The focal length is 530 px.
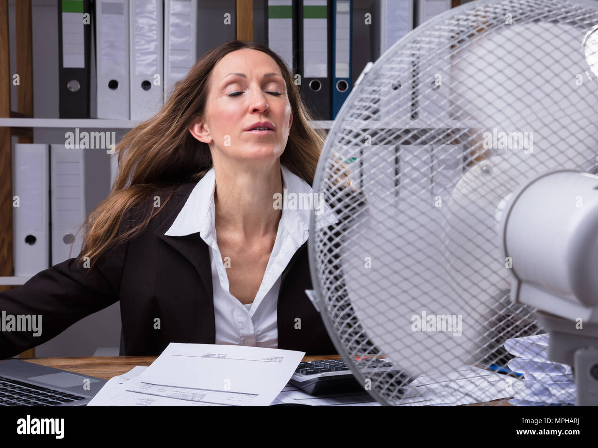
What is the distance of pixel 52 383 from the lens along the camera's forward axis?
74cm

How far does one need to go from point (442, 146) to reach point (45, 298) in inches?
34.8

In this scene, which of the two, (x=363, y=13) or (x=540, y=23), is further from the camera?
(x=363, y=13)

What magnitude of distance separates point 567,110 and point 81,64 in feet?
4.84

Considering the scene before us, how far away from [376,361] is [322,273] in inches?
5.3

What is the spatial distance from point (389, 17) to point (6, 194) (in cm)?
131

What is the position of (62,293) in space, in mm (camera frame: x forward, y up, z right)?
(1108, -145, -497)

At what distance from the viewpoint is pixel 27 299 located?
104cm

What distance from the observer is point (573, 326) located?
0.49 meters

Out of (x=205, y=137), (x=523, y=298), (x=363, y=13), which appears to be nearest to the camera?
(x=523, y=298)

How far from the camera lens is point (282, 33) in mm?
1656

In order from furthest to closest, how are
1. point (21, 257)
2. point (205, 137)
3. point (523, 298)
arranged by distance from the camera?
point (21, 257), point (205, 137), point (523, 298)

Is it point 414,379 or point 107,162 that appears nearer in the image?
point 414,379

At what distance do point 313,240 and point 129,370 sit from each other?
45 cm

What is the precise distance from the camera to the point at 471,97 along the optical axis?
1.81 ft

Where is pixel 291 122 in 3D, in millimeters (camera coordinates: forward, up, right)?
(1335, 257, -20)

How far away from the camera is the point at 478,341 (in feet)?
1.81

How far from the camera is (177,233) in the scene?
46.3 inches

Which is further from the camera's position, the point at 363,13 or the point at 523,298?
the point at 363,13

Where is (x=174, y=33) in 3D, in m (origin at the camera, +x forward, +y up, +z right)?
(1.62, 0.59, -0.38)

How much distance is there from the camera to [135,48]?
1.62 m

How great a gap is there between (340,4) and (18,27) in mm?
1040

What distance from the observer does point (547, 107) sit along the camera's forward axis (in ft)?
1.81
